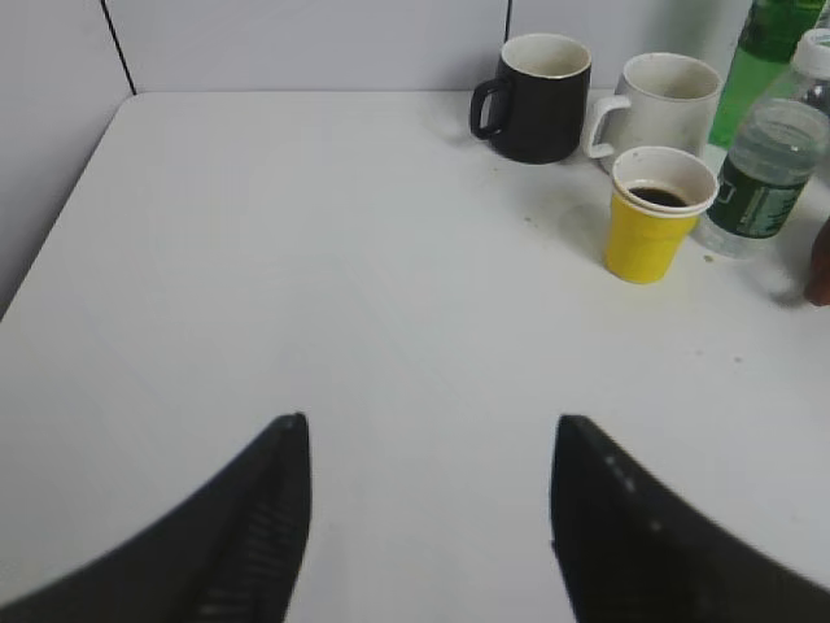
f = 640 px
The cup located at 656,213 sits 0.44 m from the camera.
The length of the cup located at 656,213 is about 0.10 m.
